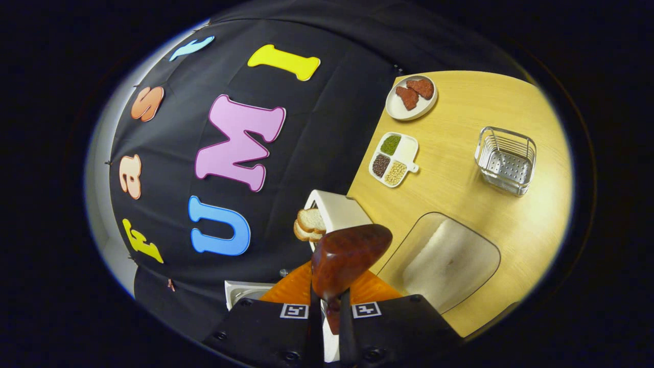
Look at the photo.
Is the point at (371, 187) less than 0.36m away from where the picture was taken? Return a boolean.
false
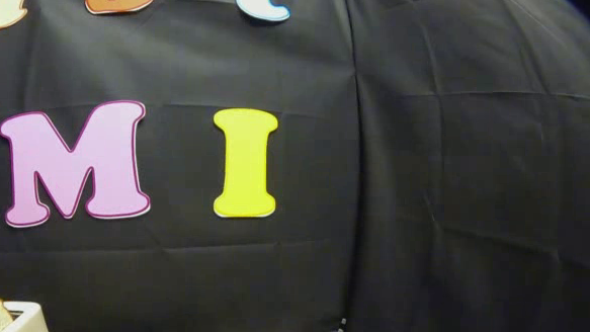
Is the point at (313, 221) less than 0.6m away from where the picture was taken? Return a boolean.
false
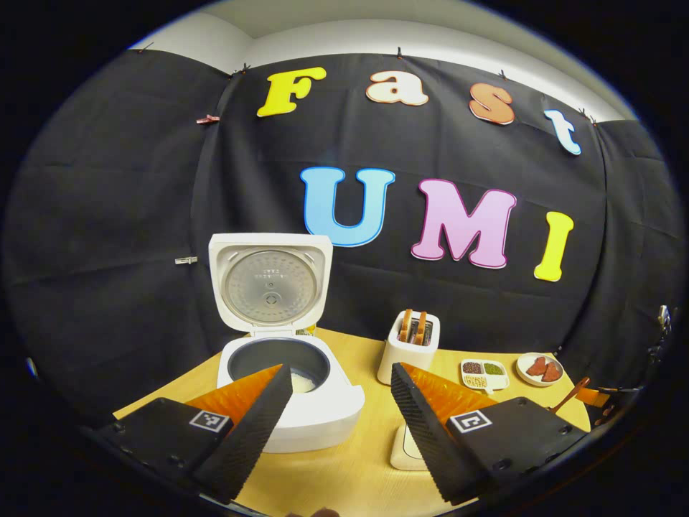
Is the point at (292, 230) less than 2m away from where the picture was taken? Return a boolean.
true
